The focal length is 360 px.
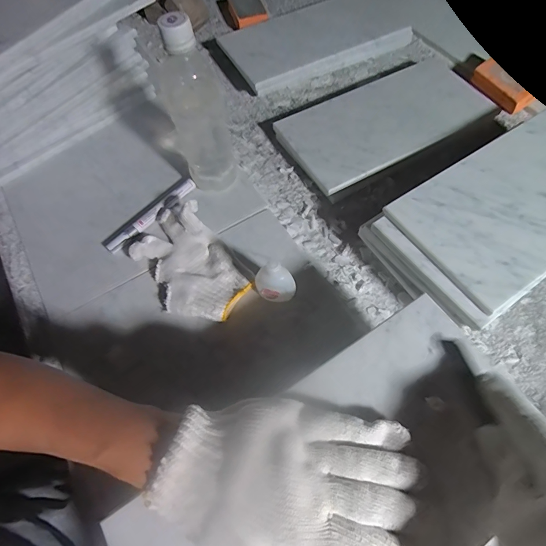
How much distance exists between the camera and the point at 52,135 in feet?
1.750

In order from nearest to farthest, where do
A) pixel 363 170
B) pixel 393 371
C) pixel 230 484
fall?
pixel 230 484
pixel 393 371
pixel 363 170

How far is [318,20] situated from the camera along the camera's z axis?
2.147 ft

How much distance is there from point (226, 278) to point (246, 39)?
46.3 centimetres

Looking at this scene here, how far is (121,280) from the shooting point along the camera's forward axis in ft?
1.454

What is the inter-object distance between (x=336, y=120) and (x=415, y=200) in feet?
0.682

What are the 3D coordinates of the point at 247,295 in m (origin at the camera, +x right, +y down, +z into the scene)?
(-0.030, 0.027, 0.418)

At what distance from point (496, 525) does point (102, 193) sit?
1.785 feet

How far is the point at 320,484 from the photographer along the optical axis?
21.8 centimetres

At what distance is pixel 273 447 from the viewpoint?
22.5cm

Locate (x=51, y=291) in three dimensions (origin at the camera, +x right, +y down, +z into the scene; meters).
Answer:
(-0.275, 0.023, 0.443)

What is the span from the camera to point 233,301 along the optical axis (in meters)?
0.404

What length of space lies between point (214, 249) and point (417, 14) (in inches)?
24.30

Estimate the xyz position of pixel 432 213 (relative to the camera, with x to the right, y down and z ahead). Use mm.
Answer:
(173, -64, 385)

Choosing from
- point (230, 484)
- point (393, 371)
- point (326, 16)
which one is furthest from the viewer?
point (326, 16)

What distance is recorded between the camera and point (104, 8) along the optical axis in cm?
50.1

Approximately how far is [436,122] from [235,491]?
53.7 centimetres

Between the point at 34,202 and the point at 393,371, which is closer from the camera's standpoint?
the point at 393,371

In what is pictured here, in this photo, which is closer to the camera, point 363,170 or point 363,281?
point 363,281

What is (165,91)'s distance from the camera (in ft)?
1.296

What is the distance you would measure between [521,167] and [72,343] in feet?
1.824

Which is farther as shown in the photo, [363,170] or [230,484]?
[363,170]

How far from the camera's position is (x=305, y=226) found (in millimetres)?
479
